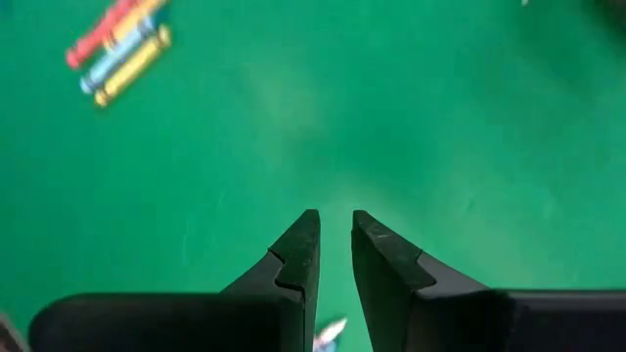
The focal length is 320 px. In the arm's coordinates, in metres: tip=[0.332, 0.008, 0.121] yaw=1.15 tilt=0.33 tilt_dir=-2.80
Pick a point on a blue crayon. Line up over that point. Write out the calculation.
Blue crayon: pixel (111, 60)
Spot straight below the gripper: (367, 181)
Gap right in the picture ≈ -0.187 m
Gap up in the picture ≈ 0.086 m
Picture right, in the arm's axes = (cos(yaw), sin(yaw)) = (cos(1.15), sin(1.15)) = (0.408, 0.913)
Picture up, in the arm's axes = (-sin(yaw), cos(yaw)) = (-0.913, 0.408)
Move = gap right × picture right + gap up × picture up = -0.187 × (0.408, 0.913) + 0.086 × (-0.913, 0.408) = (-0.155, -0.136) m
New position = tip + move = (0.332, 0.008) + (-0.155, -0.136) = (0.177, -0.128) m
Distance to move = √((-0.155)² + (-0.136)²) = 0.206 m
Lined up already (within 0.02 m)? 0.206 ≥ 0.02, so no
